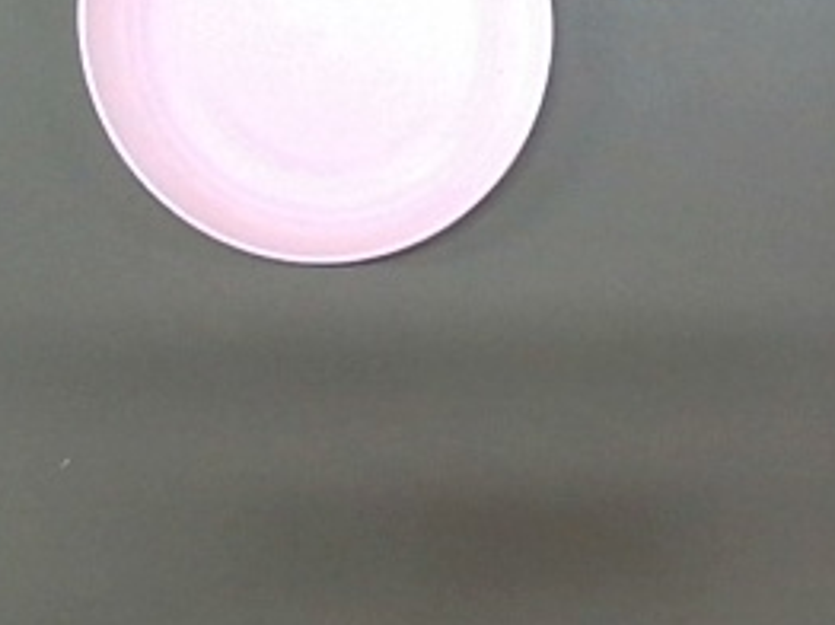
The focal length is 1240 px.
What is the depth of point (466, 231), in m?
0.559
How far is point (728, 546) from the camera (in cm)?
58.6
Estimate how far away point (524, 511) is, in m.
0.580
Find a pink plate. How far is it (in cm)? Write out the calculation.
Pixel: (313, 7)
Opposite edges: (81, 23), (549, 23)
Apparent size = 549 - 81 = 468 px
Actual size ≈ 19.8 cm
Distance = focal length × actual size / apparent size = 1240 × 19.8 / 468 = 52.5 cm
